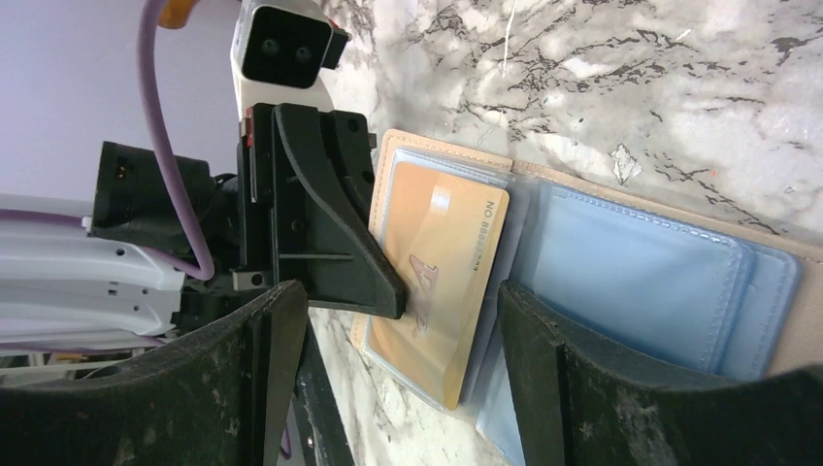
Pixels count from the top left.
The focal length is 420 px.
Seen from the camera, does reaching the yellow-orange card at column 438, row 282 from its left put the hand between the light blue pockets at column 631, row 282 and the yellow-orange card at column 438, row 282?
no
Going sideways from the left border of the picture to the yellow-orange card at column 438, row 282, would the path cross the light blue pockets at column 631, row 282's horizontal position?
no
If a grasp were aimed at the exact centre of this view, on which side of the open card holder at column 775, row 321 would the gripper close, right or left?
left
